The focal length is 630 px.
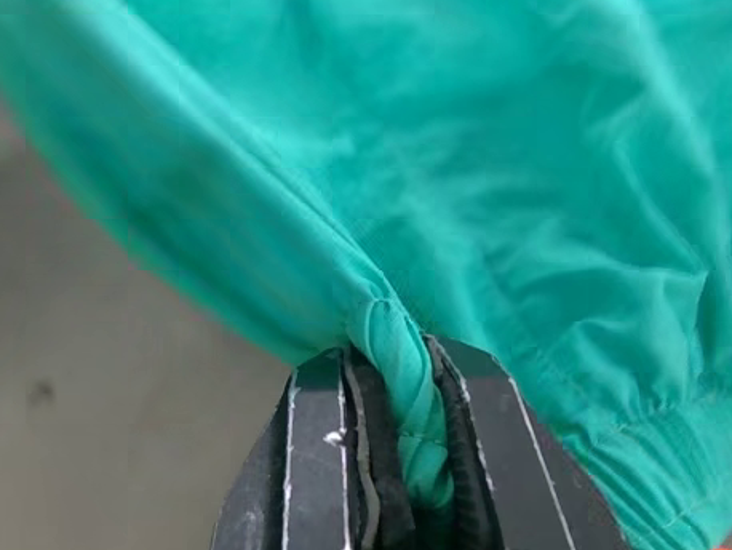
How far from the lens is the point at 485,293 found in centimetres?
11.9

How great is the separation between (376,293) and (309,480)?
0.032 m

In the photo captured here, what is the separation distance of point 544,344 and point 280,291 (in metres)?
0.048

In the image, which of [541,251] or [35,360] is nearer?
[541,251]

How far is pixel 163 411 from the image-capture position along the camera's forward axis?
0.174 m

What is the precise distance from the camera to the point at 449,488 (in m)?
0.068

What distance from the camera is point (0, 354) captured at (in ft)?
0.625

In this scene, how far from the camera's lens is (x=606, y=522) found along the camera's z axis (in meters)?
0.062

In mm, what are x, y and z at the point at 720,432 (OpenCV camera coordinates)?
(60, 27, 108)

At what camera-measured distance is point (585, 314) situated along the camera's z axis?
11.5 centimetres

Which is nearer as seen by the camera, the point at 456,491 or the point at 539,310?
the point at 456,491

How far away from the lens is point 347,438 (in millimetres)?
67

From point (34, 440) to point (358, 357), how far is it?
139 millimetres

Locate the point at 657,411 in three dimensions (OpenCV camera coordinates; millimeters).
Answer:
(49, 23, 108)

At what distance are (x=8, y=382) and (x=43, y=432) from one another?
2.3 cm

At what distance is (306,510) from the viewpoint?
0.196 feet

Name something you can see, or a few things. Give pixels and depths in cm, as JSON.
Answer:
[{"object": "waistband", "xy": [397, 352], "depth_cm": 7.8}]

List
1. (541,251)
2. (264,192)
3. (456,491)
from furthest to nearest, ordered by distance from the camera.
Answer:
1. (541,251)
2. (264,192)
3. (456,491)
